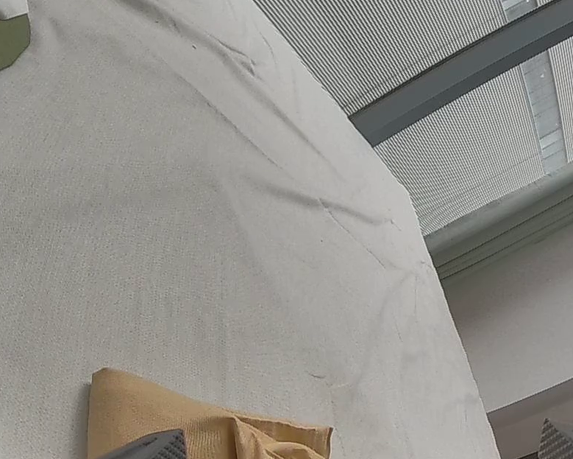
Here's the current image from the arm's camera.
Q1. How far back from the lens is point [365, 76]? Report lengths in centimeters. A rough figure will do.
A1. Roughly 132 cm.

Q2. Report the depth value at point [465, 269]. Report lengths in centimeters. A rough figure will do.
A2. I'd estimate 188 cm.

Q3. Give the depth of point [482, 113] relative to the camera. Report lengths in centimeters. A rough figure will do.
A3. Its depth is about 134 cm.

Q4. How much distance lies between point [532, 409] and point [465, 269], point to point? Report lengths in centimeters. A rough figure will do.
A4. Approximately 95 cm.

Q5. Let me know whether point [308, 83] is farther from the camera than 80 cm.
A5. yes

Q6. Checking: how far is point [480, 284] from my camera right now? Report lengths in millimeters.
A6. Point [480, 284] sits about 1900 mm away.

